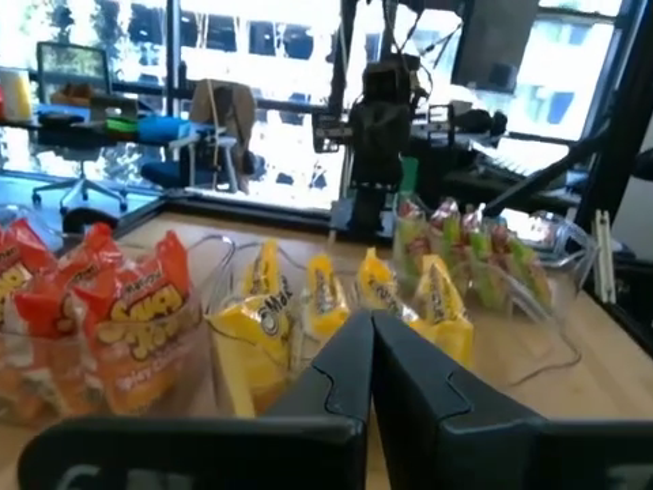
Q: What is the true 3D distance from pixel 240,214 to pixel 242,41? Report lengths in centimeters. A rough figure will do.
A: 299 centimeters
Q: Which of the two, pixel 264,140 or pixel 497,268, is further from the camera?
A: pixel 264,140
Q: Could you estimate how far pixel 608,345 is from the camera? Report lengths in centimeters. A rough figure will do.
A: 53 centimeters
Q: Does the camera see pixel 147,275 from a shorter distance than pixel 240,214? True or false?
A: true
